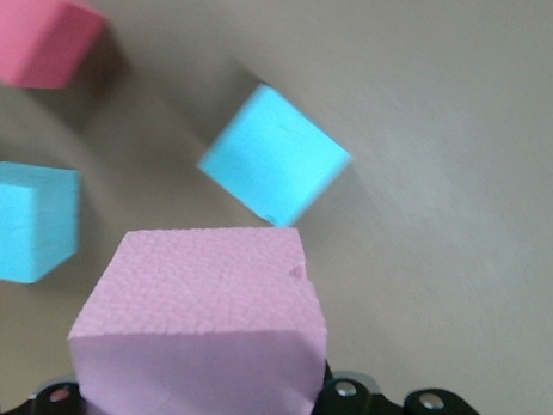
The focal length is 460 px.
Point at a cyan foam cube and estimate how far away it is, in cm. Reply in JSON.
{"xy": [10, 214], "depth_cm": 27.9}
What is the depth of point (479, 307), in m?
0.32
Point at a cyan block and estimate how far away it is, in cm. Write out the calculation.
Position in the image: (270, 158)
Edge pixels: (229, 122), (316, 195)
Apparent span = √((316 - 229)² + (195 - 122)²) = 114 px
True span ≈ 6.3 cm
Depth = focal length · true span / apparent span = 460 · 6.3 / 114 = 25.4 cm
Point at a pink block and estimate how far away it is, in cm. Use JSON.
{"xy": [25, 29], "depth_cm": 25.7}
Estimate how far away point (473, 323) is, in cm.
32.1
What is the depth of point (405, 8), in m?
0.29
